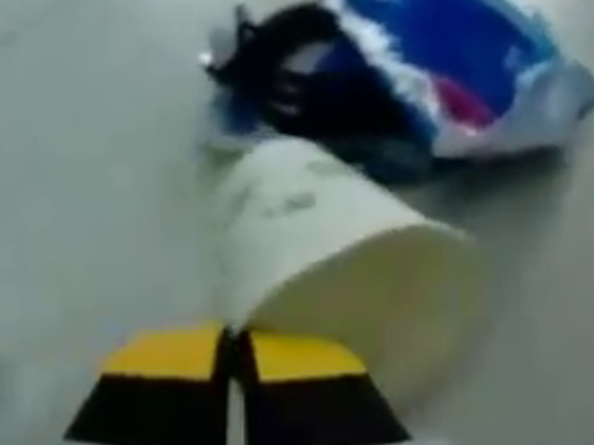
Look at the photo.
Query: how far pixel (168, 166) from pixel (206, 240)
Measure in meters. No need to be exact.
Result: 0.05 meters
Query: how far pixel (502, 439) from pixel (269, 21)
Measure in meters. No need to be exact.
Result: 0.24 meters
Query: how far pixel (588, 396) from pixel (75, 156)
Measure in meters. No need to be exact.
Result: 0.28 meters
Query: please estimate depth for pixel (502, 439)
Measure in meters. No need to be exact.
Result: 0.15 meters
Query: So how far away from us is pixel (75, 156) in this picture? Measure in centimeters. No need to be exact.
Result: 25 centimeters
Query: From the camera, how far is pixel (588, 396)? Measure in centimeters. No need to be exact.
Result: 16 centimeters
